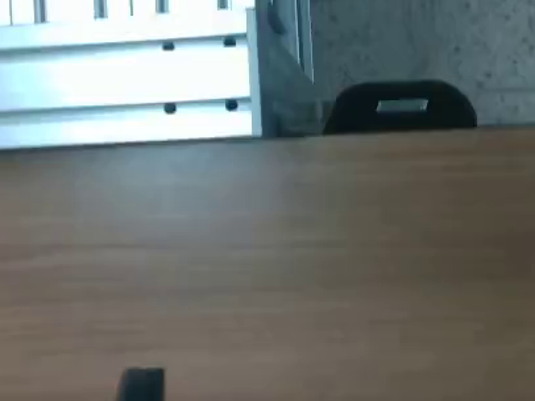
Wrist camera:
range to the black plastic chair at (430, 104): 72 cm
